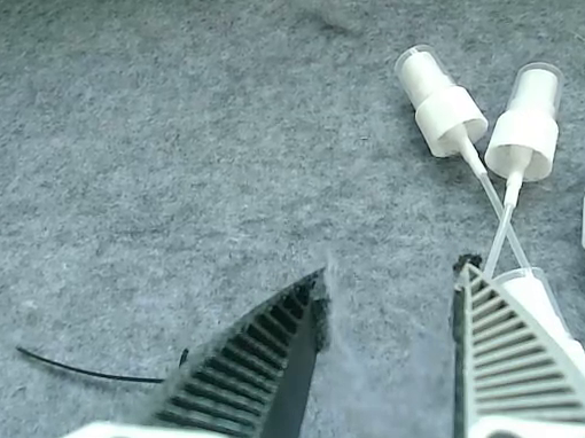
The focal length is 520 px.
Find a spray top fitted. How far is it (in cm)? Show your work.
Position in the image: (447, 114)
Edges: (415, 109), (461, 86)
Size in pixels = sqrt((461 - 415)^2 + (109 - 86)^2) = 51 px
Real size ≈ 1.9 cm
Distance from the camera = focal length * real size / size in pixels = 520 * 1.9 / 51 = 19.4 cm
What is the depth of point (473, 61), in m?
0.22
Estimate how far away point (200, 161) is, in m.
0.23
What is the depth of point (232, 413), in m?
0.09
